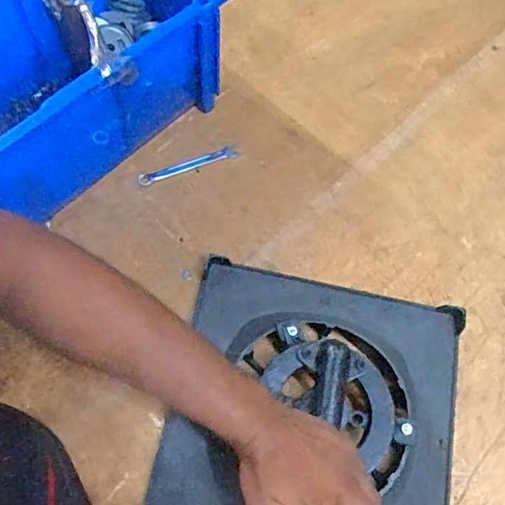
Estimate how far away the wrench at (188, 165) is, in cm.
67.0
